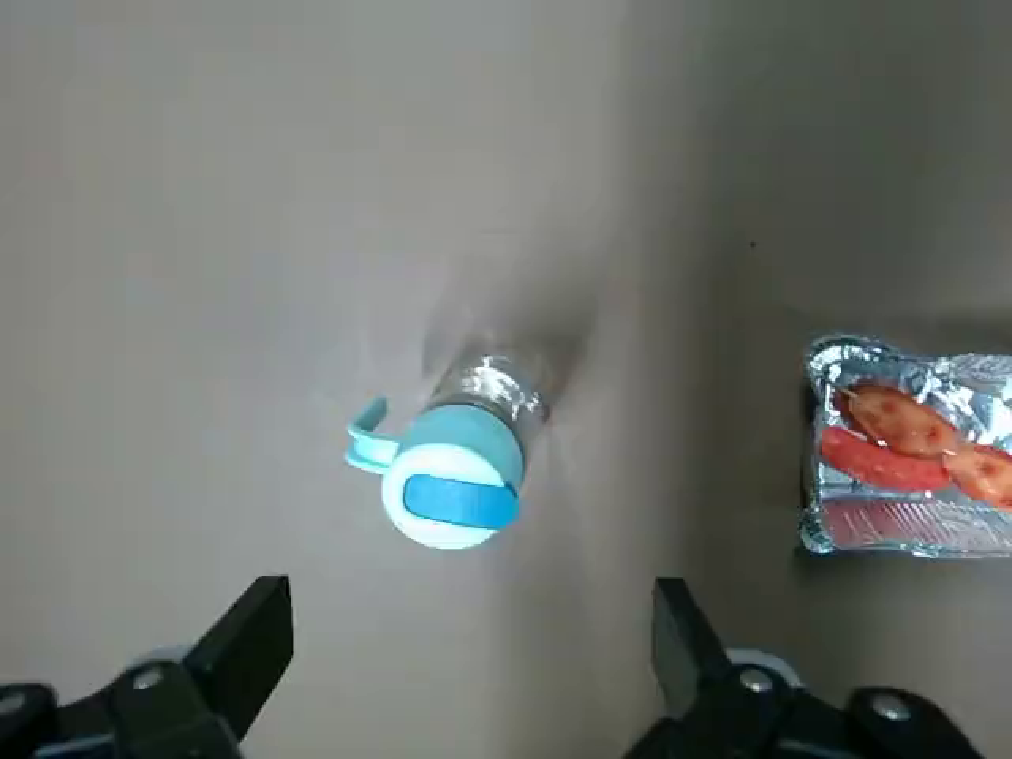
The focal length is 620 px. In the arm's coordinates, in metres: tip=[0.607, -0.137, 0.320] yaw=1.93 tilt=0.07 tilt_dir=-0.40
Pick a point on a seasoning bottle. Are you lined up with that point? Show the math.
Seasoning bottle: pixel (460, 468)
Going straight down, the gripper lands at: (517, 416)
Gap right in the image ≈ -0.023 m
Gap up in the image ≈ -0.010 m
Image right, in the arm's axes = (cos(yaw), sin(yaw)) = (cos(1.93), sin(1.93)) = (-0.352, 0.936)
Image up, in the arm's axes = (-sin(yaw), cos(yaw)) = (-0.936, -0.352)
Move = gap right · image right + gap up · image up = -0.023 · (-0.352, 0.936) + (-0.010) · (-0.936, -0.352) = (0.017, -0.018) m
Goal = tip + move = (0.607, -0.137) + (0.017, -0.018) = (0.624, -0.155) m
Length of the move = √(0.017² + (-0.018)²) = 0.025 m
Lined up (within 0.02 m)? 0.025 ≥ 0.02, so no
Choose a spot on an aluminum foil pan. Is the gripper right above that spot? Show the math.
Aluminum foil pan: pixel (910, 468)
Going straight down, the gripper lands at: (517, 416)
Gap right in the image ≈ 0.289 m
Gap up in the image ≈ -0.065 m
Image right, in the arm's axes = (cos(yaw), sin(yaw)) = (cos(1.93), sin(1.93)) = (-0.352, 0.936)
Image up, in the arm's axes = (-sin(yaw), cos(yaw)) = (-0.936, -0.352)
Move = gap right · image right + gap up · image up = 0.289 · (-0.352, 0.936) + (-0.065) · (-0.936, -0.352) = (-0.041, 0.293) m
Goal = tip + move = (0.607, -0.137) + (-0.041, 0.293) = (0.566, 0.156) m
Length of the move = √((-0.041)² + 0.293²) = 0.296 m
Lined up (within 0.02 m)? 0.296 ≥ 0.02, so no
